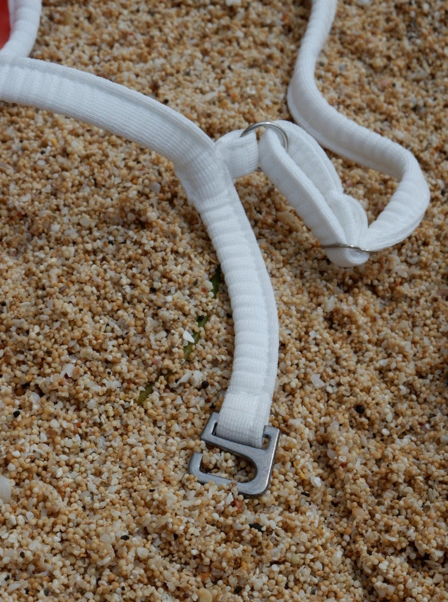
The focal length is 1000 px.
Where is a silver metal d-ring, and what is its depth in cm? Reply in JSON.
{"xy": [268, 126], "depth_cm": 28.2}
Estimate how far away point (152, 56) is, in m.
0.308
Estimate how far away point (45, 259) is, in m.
0.268
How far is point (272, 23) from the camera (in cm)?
32.1
